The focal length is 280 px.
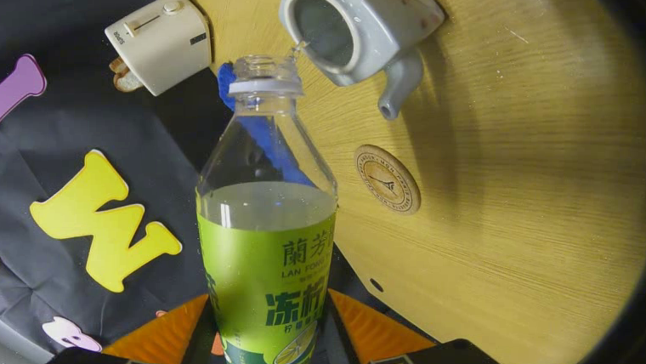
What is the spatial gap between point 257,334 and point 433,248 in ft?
0.935

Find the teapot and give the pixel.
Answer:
(354, 21)

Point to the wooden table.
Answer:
[528,155]

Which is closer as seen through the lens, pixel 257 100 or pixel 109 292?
pixel 257 100

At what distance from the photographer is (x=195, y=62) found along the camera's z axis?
1.304ft

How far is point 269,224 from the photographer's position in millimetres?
89

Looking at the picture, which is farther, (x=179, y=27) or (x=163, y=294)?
(x=163, y=294)

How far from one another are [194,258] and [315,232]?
577 millimetres

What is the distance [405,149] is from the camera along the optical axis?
0.826 ft

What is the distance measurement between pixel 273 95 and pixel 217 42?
433 millimetres

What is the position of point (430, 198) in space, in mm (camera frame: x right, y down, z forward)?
(114, 19, 269)

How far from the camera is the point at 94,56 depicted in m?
0.393

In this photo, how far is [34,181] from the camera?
14.28 inches

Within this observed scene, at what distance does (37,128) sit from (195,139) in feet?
1.338

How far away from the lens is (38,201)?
37.5cm

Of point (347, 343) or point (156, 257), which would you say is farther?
point (156, 257)

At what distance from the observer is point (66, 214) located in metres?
0.412

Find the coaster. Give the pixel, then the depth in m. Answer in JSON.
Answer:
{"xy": [388, 179], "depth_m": 0.308}

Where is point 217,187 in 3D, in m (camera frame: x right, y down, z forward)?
(-0.038, 0.002, 0.092)

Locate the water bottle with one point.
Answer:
(268, 230)

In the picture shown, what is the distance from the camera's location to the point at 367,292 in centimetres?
79.7
